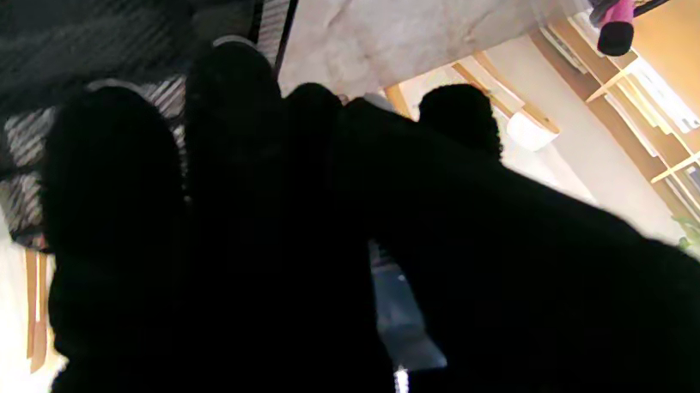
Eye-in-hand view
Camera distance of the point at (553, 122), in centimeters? The camera is 52.3 centimeters from the point at (553, 122).
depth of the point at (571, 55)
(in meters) I'd estimate 0.557 meters.
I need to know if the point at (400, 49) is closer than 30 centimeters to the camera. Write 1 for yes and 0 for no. 0
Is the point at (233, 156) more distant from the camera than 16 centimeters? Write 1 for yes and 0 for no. 0
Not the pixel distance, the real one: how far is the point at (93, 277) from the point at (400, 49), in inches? About 16.2 inches, straight-line.
